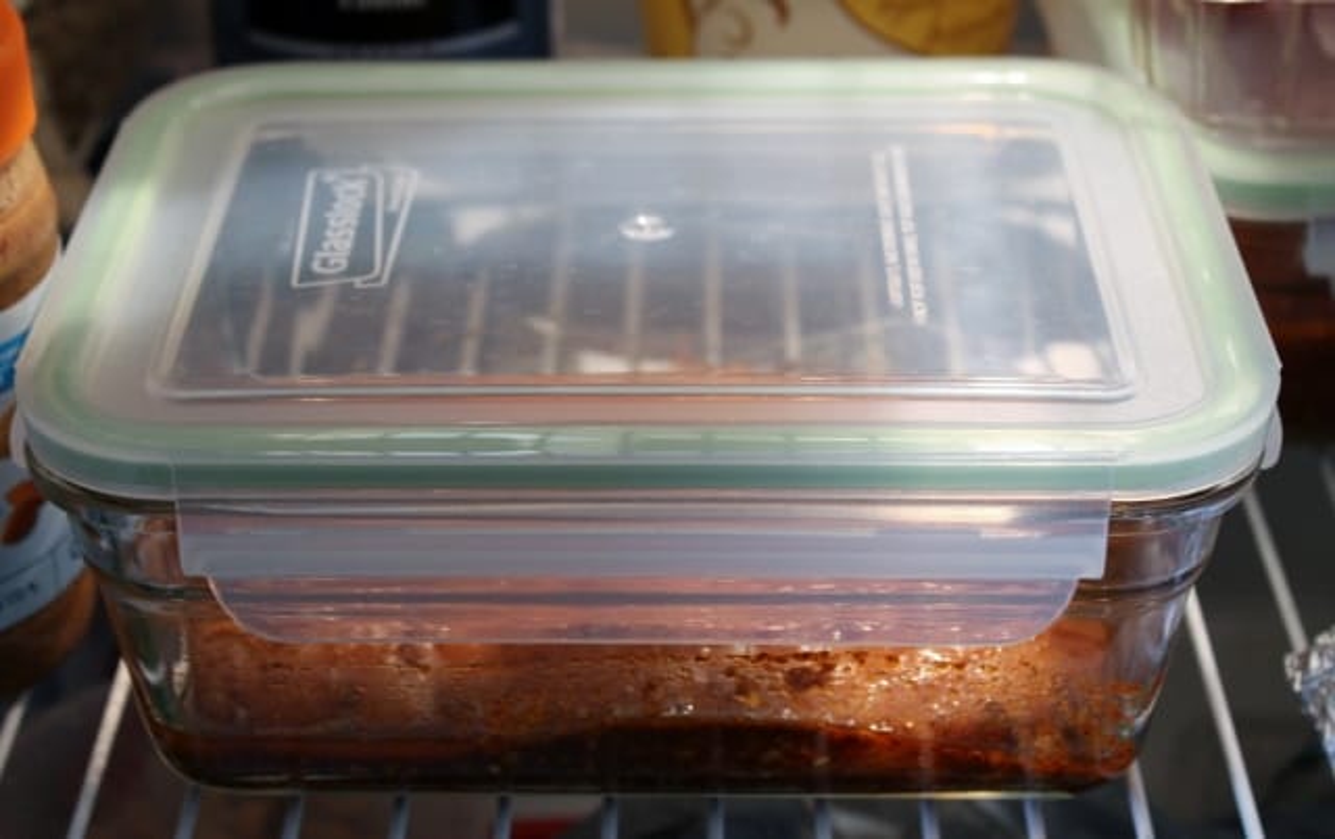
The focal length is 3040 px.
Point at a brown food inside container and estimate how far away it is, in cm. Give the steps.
Position in the image: (653, 716)
Edge pixels: (153, 716), (1146, 708)
Size in the image = sqrt((1146 - 153)^2 + (716 - 708)^2) = 993 px
Actual size: about 17.0 cm
Depth = focal length * actual size / size in the image = 3040 * 17.0 / 993 = 52.0 cm
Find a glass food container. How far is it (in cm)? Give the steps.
Position in the image: (645, 426)
Edge pixels: (30, 426), (1271, 416)
Size in the image = sqrt((1271 - 30)^2 + (426 - 416)^2) = 1241 px
Actual size: about 21.0 cm
Depth = focal length * actual size / size in the image = 3040 * 21.0 / 1241 = 51.4 cm
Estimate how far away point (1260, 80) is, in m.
0.571
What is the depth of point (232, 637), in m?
0.511
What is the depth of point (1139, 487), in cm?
48.7
